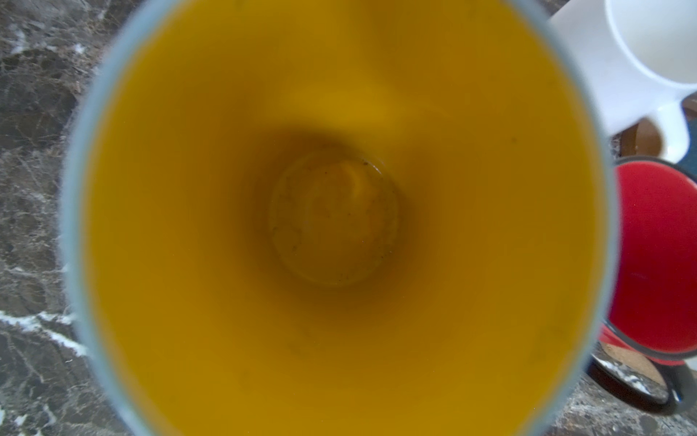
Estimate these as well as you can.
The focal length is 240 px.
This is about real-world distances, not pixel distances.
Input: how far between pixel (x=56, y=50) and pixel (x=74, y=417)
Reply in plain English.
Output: 257 mm
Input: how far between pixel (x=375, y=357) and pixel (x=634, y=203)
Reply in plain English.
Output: 178 mm
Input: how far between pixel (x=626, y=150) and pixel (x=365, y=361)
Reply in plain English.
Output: 316 mm
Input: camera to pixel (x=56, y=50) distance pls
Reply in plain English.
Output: It's 194 mm away.
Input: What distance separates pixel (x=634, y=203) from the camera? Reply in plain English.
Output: I'd estimate 140 mm.
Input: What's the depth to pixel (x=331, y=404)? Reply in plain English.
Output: Pixel (x=331, y=404) sits about 57 mm away.
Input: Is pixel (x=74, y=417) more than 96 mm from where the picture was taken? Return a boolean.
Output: True
